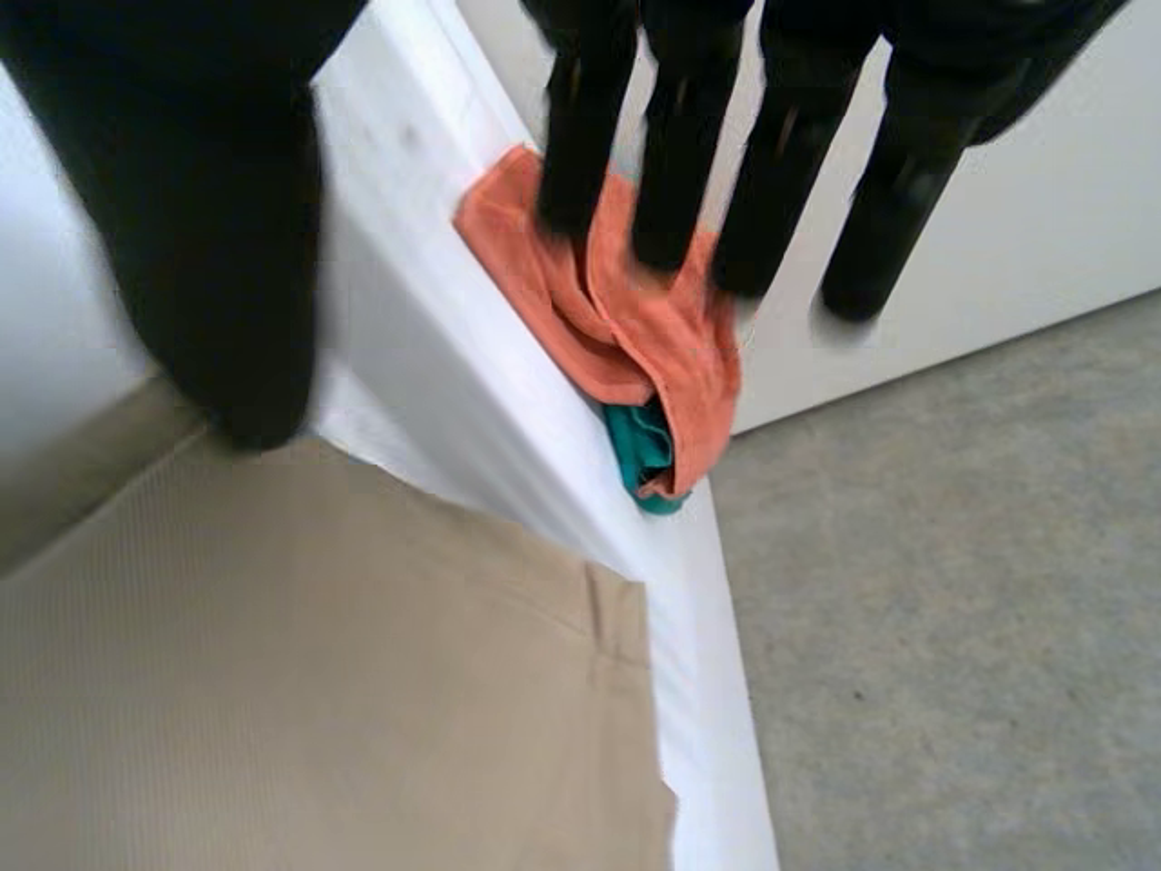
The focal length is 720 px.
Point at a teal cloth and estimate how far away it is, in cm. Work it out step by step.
Position in the image: (635, 447)
Edge pixels: (619, 466), (672, 448)
Span in pixels = √((672 − 619)² + (466 − 448)²) = 56 px
Real span ≈ 4.1 cm
Depth = focal length × real span / span in pixels = 720 × 4.1 / 56 = 52.7 cm
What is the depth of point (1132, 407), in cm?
70.3
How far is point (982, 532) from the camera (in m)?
0.69
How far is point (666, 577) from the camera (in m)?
0.55
